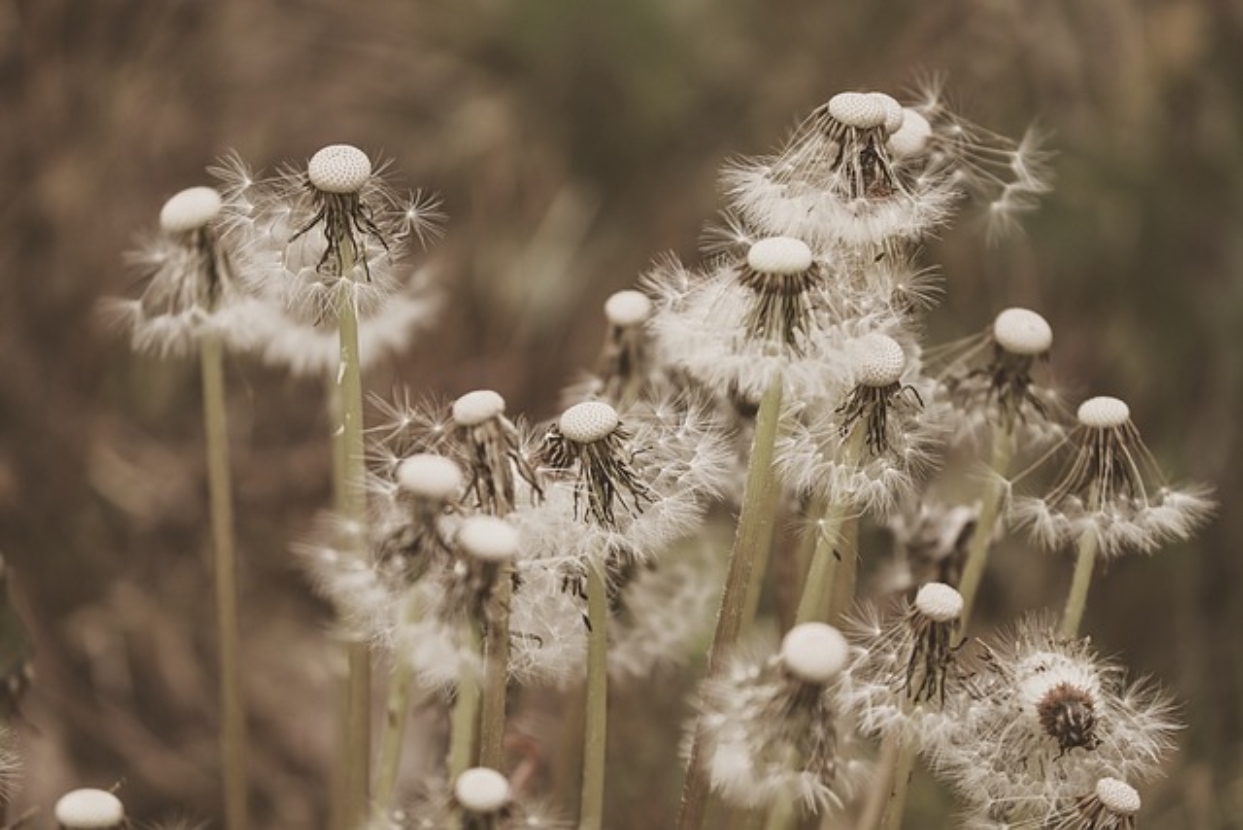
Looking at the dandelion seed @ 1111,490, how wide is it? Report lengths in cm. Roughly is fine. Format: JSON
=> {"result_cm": 4}
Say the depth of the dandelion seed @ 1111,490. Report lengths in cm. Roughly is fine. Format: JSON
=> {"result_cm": 47}
